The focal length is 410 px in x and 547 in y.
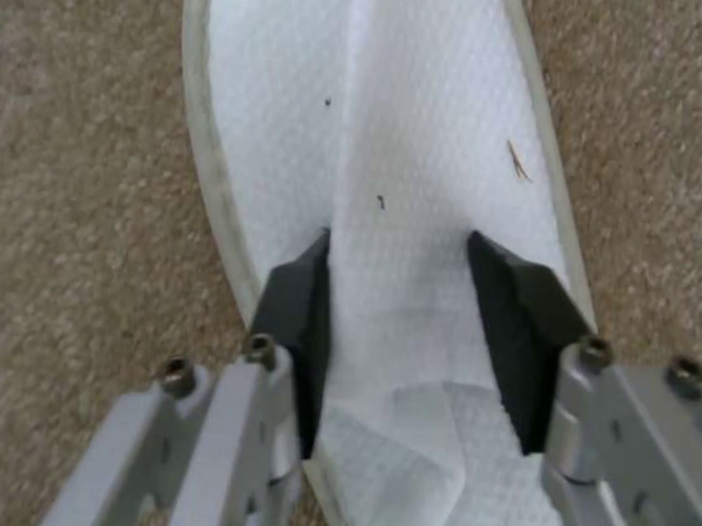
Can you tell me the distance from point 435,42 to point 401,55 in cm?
1.4

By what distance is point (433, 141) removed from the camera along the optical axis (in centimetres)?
14.8

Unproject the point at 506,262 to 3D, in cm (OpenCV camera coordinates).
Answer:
(4.4, 0.0, 11.1)

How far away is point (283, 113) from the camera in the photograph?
0.494 ft

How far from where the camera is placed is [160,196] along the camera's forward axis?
0.477 feet

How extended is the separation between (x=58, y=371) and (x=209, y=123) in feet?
0.266

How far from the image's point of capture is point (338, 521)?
0.463ft

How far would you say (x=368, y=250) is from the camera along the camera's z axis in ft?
0.469

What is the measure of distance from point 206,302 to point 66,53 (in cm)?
8.0

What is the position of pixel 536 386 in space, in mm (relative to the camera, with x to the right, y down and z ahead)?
(43, 21, 91)

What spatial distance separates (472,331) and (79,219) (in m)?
0.140

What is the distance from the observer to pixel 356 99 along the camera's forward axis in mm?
142

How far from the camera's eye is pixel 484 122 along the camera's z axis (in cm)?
14.9

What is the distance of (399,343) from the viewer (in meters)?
0.142

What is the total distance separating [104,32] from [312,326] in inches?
4.57

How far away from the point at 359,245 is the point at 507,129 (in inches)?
2.56

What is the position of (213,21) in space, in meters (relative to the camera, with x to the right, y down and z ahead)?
(-0.050, -0.066, 0.148)

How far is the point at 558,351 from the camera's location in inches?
3.37
